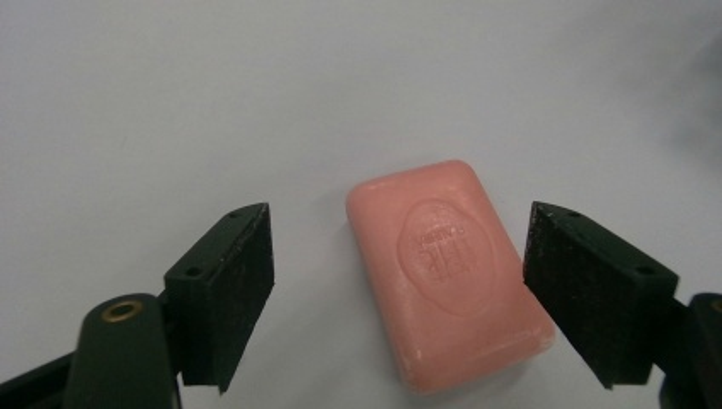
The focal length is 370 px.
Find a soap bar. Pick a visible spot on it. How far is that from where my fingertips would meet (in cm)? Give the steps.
Where the fingertips would meet: pixel (392, 229), depth: about 11.4 cm
Soap bar: pixel (467, 321), depth: about 11.8 cm
Ahead = object depth - fingertip depth = 11.8 - 11.4 = 0.4 cm
Right of the fingertips: about 2.4 cm
Down from the fingertips: about 3.0 cm
Total distance = sqrt(ahead^2 + right^2 + down^2) = sqrt(0.4^2 + 2.4^2 + 3.0^2) = 3.9 cm
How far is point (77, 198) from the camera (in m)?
0.168
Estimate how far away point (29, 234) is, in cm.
16.0
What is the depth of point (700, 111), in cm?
19.4
